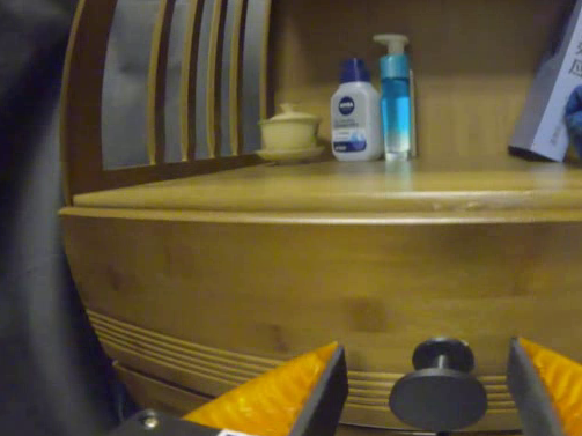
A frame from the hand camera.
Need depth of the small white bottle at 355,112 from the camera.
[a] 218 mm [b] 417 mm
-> [b]
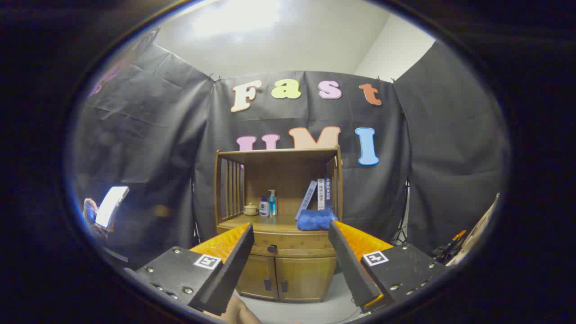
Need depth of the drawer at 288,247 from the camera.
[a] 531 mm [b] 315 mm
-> [a]
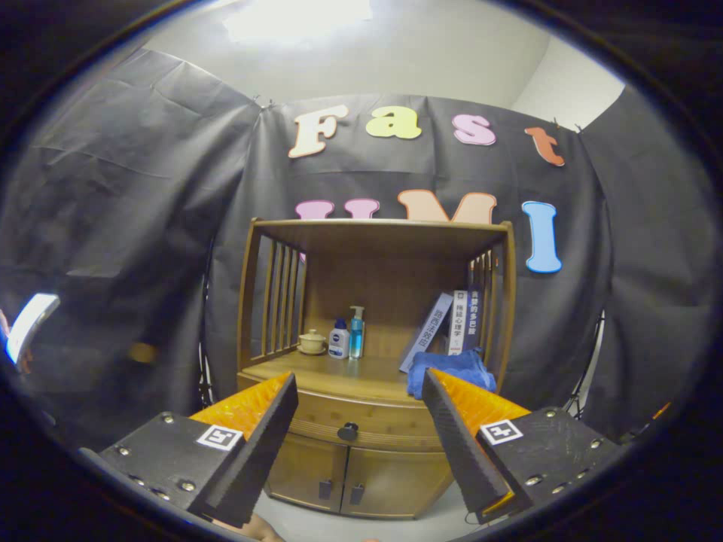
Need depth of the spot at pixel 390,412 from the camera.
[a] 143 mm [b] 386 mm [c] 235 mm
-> [b]
